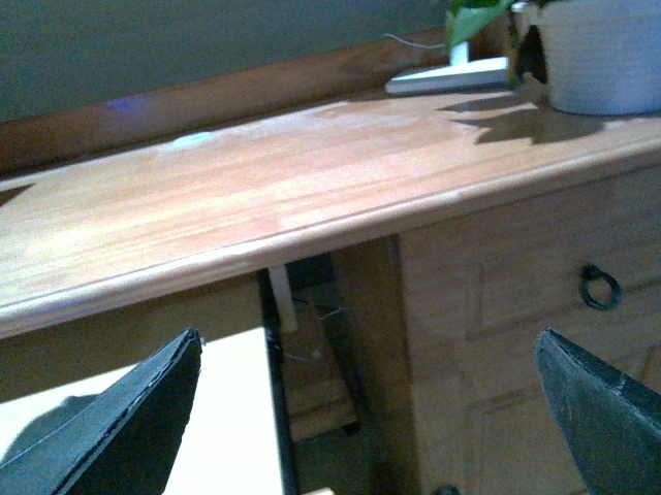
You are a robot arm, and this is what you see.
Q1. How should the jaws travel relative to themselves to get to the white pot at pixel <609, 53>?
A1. Right 10.2 inches; up 1.6 inches; forward 14.2 inches

